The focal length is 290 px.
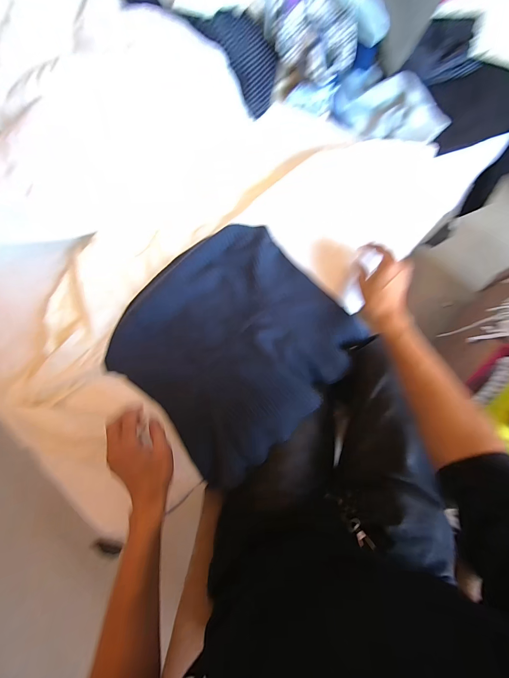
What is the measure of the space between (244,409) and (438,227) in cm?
113.8

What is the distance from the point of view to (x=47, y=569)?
46.27 inches

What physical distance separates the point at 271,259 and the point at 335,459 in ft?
1.367

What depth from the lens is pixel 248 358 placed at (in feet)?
1.716

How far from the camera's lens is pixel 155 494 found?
0.386 m

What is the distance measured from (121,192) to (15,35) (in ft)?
1.140

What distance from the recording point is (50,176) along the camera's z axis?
50.9 centimetres

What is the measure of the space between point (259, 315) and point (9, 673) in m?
1.590

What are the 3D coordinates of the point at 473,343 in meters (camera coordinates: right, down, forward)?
(0.547, 0.011, 0.732)

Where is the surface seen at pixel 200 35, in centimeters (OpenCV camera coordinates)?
(-9.3, -52.1, 50.4)

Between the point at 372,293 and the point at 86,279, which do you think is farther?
the point at 86,279

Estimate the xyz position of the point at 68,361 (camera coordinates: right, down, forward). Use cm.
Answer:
(-32.1, 3.9, 50.7)

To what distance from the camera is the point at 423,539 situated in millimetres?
417

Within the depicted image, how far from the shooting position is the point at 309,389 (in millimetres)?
528

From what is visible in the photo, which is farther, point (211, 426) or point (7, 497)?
point (7, 497)

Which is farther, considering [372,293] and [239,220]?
[239,220]

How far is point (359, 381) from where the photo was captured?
21.87 inches

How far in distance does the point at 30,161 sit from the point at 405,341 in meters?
0.669

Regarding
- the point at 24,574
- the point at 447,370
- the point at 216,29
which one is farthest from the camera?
the point at 24,574

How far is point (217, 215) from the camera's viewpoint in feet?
1.957

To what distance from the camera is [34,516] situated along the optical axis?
120.5 centimetres

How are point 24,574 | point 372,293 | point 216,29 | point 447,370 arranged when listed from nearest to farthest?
point 447,370 < point 372,293 < point 216,29 < point 24,574

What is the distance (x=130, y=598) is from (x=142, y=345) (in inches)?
13.59
